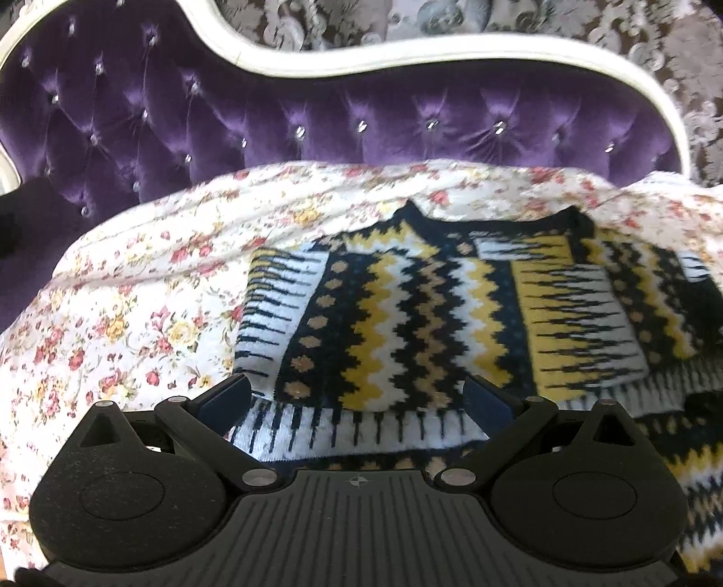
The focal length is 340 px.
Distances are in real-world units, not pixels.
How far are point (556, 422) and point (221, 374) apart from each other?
0.644 ft

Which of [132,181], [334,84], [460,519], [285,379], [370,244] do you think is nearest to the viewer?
[460,519]

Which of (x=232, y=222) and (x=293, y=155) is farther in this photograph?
(x=293, y=155)

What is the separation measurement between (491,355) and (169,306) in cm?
24.9

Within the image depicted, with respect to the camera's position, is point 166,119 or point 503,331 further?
point 166,119

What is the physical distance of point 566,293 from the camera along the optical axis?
0.203 meters

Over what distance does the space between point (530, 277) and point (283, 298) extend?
6.79 inches

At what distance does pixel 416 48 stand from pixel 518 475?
480 millimetres

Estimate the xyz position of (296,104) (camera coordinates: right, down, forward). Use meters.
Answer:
(-0.085, -0.278, 0.410)

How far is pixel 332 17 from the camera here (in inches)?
15.21

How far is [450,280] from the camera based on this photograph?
8.65 inches

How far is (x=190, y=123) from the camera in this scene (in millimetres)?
411

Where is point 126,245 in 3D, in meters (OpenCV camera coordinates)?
(-0.283, -0.070, 0.338)

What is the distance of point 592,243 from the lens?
23.7 centimetres

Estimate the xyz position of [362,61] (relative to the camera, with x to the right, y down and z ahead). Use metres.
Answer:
(0.007, -0.330, 0.375)

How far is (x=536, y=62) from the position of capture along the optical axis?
0.315 metres

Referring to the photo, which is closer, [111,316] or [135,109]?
[111,316]

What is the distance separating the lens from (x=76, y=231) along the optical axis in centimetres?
40.6

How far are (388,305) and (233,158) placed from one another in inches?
15.26

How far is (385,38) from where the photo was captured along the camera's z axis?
14.26 inches

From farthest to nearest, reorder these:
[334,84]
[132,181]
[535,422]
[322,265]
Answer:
[132,181] > [334,84] > [322,265] > [535,422]

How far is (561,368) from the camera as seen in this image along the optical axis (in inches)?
6.64

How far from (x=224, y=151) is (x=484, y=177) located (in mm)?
371
